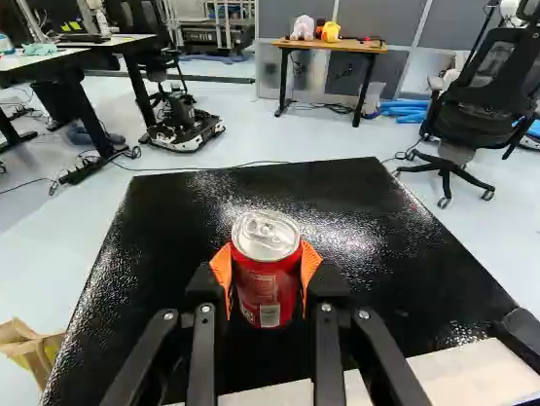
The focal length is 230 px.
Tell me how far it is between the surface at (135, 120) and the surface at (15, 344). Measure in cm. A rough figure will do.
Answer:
249 centimetres
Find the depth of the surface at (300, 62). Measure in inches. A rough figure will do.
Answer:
108 inches
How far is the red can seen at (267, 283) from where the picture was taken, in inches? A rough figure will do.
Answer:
7 inches
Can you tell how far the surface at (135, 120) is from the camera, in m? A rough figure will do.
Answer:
2.62 metres
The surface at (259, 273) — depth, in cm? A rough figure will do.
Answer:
17 centimetres
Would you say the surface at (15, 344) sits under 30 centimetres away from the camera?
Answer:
No
